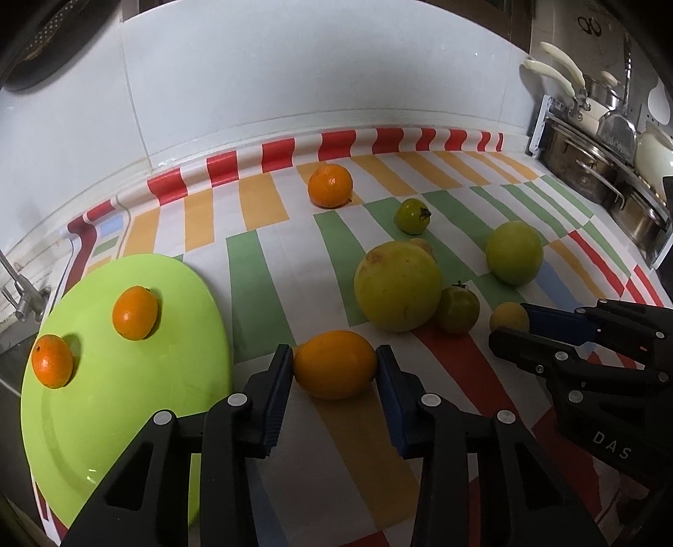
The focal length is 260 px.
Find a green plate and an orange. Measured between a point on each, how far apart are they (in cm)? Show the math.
Green plate: pixel (171, 382), depth ≈ 11.5 cm
Orange: pixel (335, 365), depth ≈ 10.3 cm
Offset in the image plane ≈ 9.2 cm
Depth offset = 11.5 - 10.3 = 1.2 cm
Total distance = sqrt(offset in the image plane^2 + depth offset^2) = sqrt(9.2^2 + 1.2^2) = 9.3 cm
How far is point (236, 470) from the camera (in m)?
0.05
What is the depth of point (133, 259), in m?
0.16
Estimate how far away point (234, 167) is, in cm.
25.7
